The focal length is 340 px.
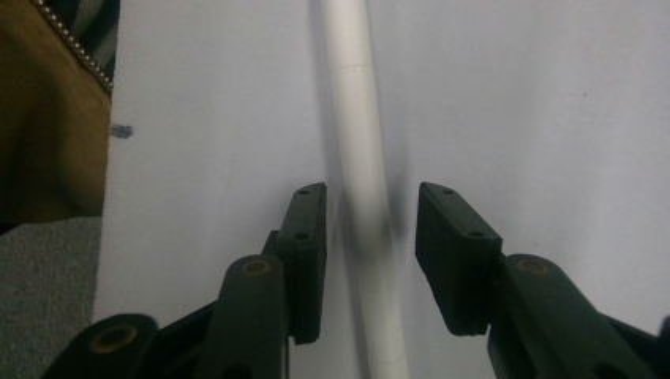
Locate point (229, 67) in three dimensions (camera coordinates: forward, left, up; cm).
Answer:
(10.3, 3.1, 3.7)

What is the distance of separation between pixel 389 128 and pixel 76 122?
0.522 ft

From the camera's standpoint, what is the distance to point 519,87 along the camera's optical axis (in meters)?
0.114

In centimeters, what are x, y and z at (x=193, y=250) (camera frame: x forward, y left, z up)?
(11.1, 4.6, -2.0)

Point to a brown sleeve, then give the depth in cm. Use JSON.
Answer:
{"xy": [48, 119], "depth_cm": 16.7}

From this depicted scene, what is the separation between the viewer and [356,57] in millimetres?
103

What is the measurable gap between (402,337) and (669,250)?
109 mm

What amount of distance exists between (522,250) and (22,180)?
24.5 cm

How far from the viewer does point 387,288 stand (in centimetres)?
11.7

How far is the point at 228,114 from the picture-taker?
0.105 metres

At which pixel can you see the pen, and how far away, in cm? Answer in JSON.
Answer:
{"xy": [357, 135], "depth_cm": 10.7}

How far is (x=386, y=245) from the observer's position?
0.376 ft

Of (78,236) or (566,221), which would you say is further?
(78,236)

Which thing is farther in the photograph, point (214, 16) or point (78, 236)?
point (78, 236)

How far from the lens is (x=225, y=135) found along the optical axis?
0.106 metres

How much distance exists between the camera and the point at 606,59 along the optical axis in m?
0.116

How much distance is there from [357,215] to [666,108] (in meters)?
0.116

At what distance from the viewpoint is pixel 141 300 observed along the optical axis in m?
0.112

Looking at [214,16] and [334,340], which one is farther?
[334,340]
